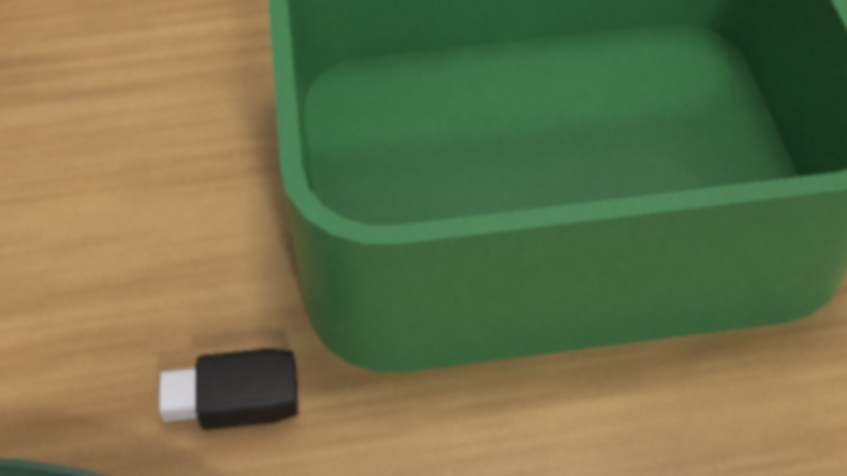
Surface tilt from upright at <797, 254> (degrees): 0 degrees
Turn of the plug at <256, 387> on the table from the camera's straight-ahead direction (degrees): 85 degrees
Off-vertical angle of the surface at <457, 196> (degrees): 90 degrees
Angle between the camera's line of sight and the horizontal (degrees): 55 degrees
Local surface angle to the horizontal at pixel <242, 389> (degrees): 2 degrees
